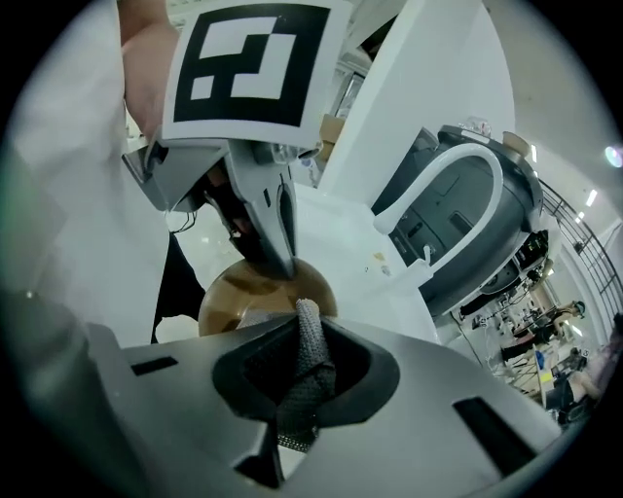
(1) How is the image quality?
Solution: Fisheye-distorted, slightly soft, dark corners
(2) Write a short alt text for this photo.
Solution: A fisheye wrist-camera view of a gripper with a black-and-white square marker over a white surface, with a round brownish object and grey textured fabric nearby.
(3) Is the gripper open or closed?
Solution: The gripper looks partly open, with a gap between its jaws.
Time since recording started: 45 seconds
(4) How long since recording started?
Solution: It has been 45 seconds since recording started.
(5) i need the depth for the spot near (x=310, y=344)
[millimeters] Just the number.
Solution: 76
(6) Find which of the spot at (x=435, y=270) and the spot at (x=376, y=342) lies farther from the camera.
Solution: spot at (x=435, y=270)
